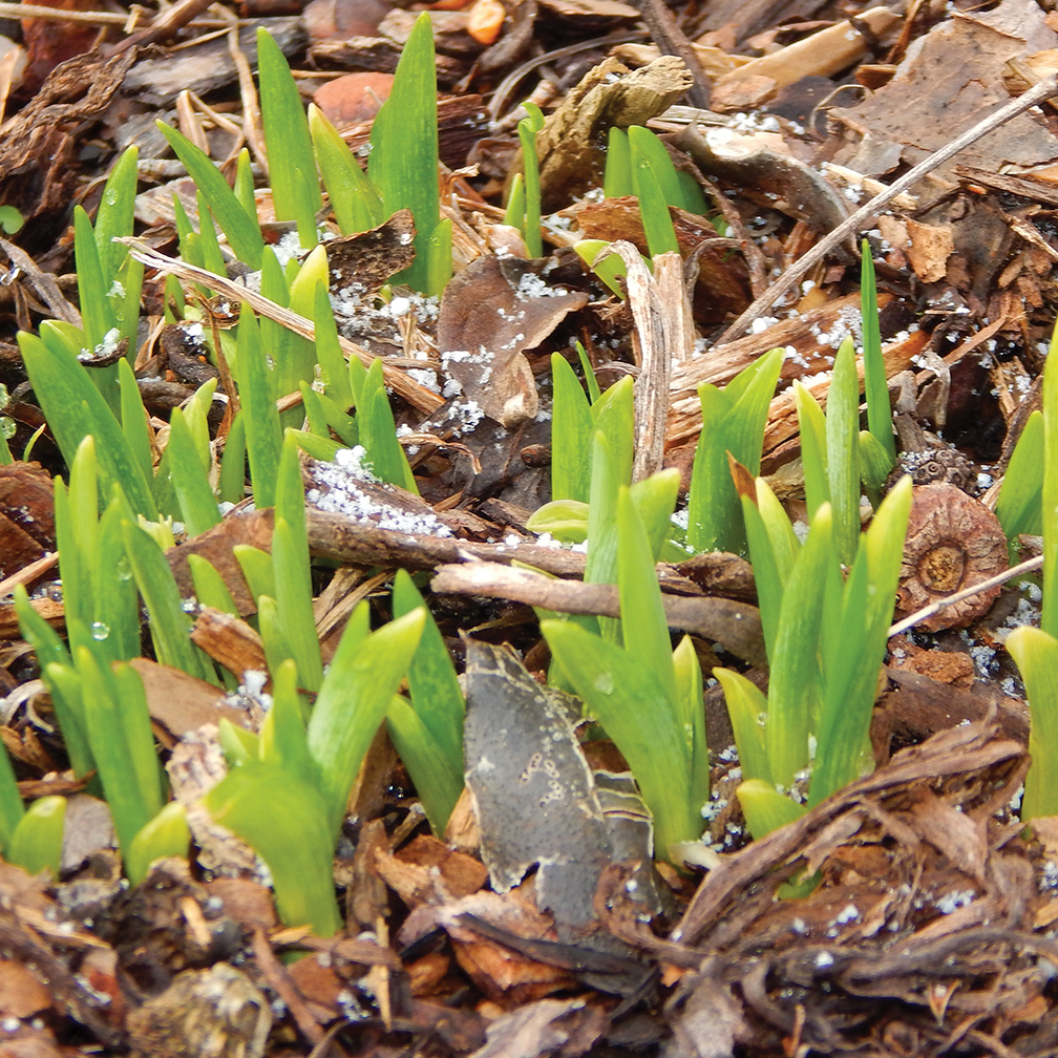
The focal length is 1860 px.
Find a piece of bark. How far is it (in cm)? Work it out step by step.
Position in the image: (605, 601)
Opposite edges: (437, 572), (759, 632)
Size in the image = √((759 - 437)² + (632 - 572)²) = 328 px
Physical size ≈ 5.2 cm
Distance from the camera = focal length × physical size / size in the image = 1860 × 5.2 / 328 = 29.5 cm
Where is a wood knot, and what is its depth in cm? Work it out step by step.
Position in the image: (949, 555)
Opposite edges: (940, 631), (955, 488)
Size in the image = √((955 - 940)² + (631 - 488)²) = 144 px
Physical size ≈ 2.5 cm
Distance from the camera = focal length × physical size / size in the image = 1860 × 2.5 / 144 = 32.3 cm
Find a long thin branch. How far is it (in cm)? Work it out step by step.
Position in the image: (883, 199)
Opposite edges: (715, 343), (1054, 75)
Size in the image = √((1054 - 715)² + (343 - 75)²) = 432 px
Physical size ≈ 8.8 cm
Distance from the camera = focal length × physical size / size in the image = 1860 × 8.8 / 432 = 37.9 cm
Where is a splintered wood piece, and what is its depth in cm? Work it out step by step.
Position in the image: (656, 345)
Opposite edges: (653, 472), (658, 256)
Size in the image = √((658 - 653)² + (472 - 256)²) = 216 px
Physical size ≈ 4.2 cm
Distance from the camera = focal length × physical size / size in the image = 1860 × 4.2 / 216 = 36.2 cm
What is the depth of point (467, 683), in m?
0.298
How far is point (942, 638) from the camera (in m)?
0.333
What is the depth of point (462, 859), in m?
0.297
